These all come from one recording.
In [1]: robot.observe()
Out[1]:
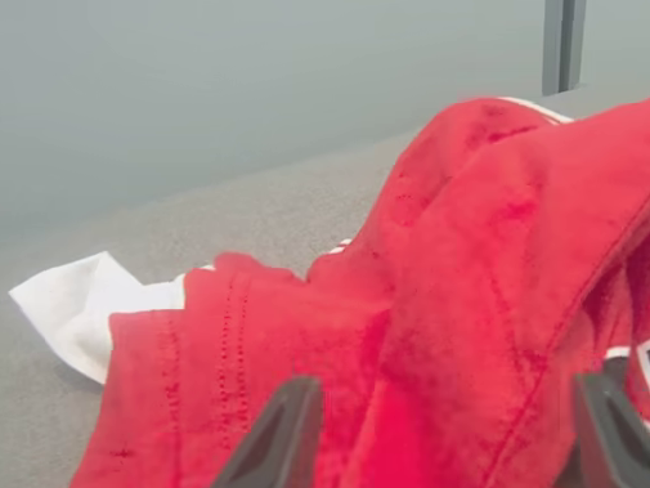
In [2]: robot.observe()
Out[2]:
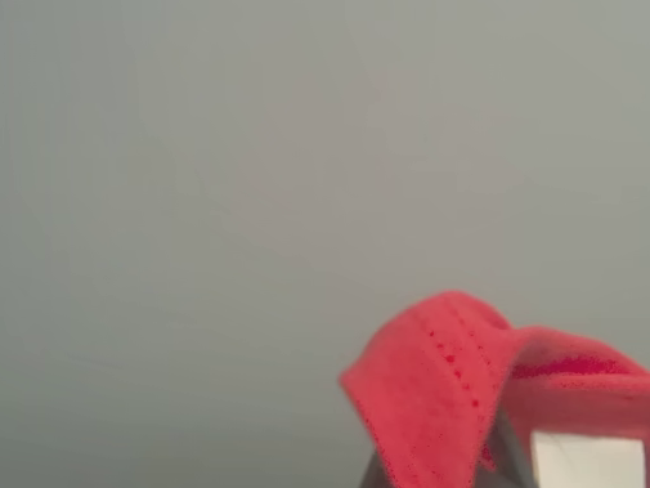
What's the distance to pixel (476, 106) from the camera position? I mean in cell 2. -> 44.3 centimetres
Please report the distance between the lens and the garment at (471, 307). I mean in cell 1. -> 13.6 centimetres
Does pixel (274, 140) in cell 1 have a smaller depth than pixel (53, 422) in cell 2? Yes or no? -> no
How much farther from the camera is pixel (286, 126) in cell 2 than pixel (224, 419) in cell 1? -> 25.1 centimetres
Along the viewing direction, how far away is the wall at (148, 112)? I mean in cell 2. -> 39.9 centimetres
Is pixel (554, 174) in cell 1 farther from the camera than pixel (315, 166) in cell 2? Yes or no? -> no
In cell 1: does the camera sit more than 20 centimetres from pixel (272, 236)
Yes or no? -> yes
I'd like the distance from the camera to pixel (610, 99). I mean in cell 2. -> 46.1 centimetres
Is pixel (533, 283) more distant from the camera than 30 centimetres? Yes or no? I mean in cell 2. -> yes
